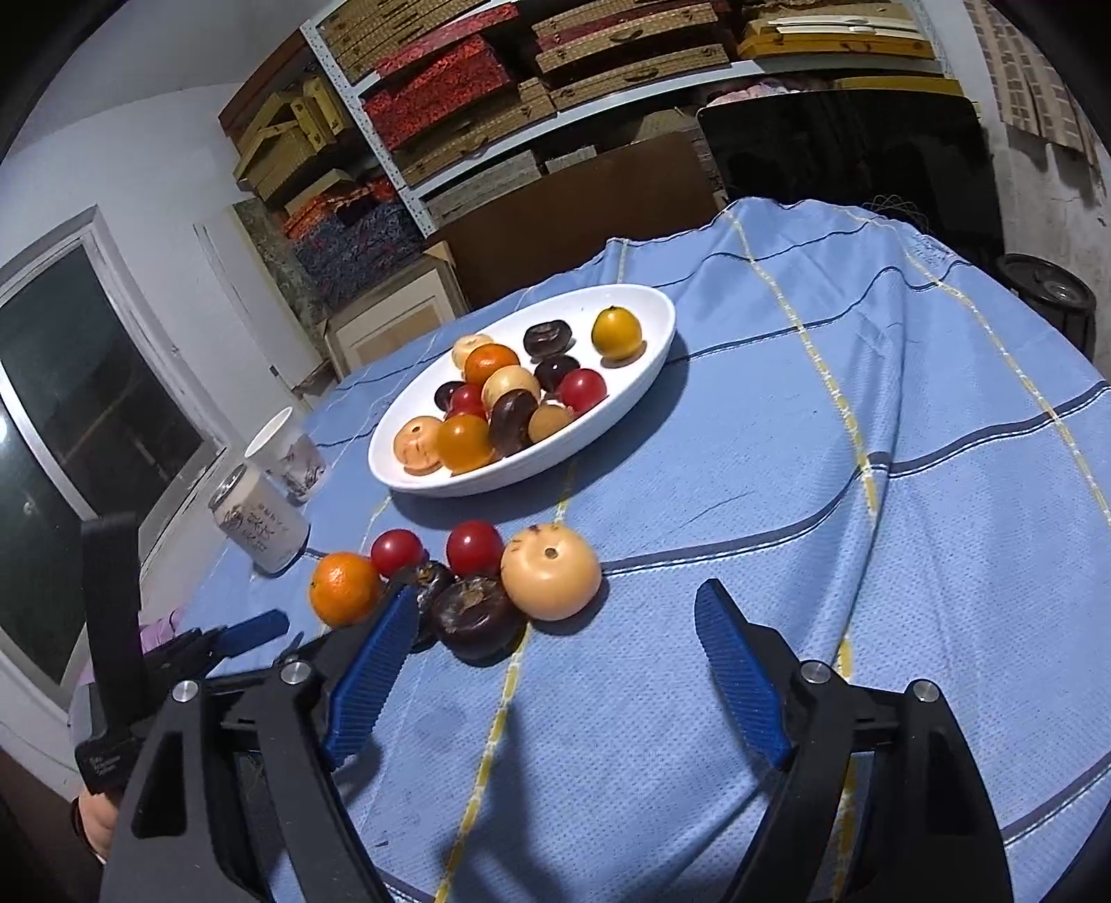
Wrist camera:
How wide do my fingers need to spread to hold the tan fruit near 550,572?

4.2 cm

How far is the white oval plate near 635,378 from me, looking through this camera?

21.8 cm

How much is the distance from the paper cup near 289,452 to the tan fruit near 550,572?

34.1 cm

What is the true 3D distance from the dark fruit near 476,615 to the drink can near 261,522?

24.8 cm

